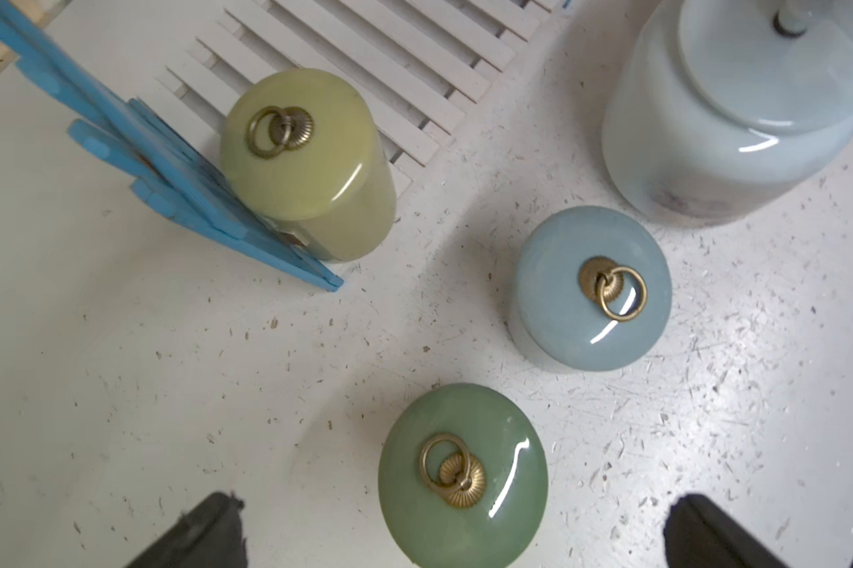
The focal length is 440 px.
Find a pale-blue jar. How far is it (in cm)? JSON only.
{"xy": [589, 318], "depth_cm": 21.2}
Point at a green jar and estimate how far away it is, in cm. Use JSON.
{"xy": [461, 510], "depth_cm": 19.4}
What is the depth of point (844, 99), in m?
0.209
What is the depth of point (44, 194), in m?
0.339
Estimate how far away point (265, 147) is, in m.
0.213
